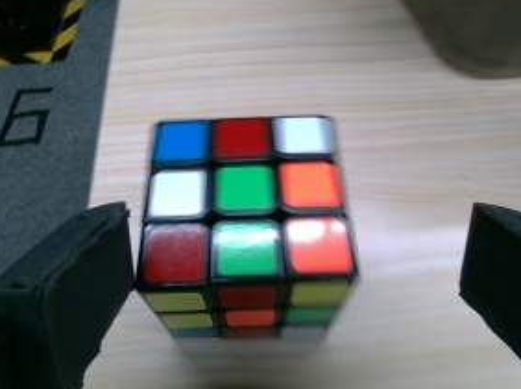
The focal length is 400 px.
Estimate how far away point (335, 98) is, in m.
0.21
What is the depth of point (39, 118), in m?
1.06
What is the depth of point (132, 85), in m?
0.22
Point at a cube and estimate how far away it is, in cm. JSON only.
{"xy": [248, 260], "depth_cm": 10.1}
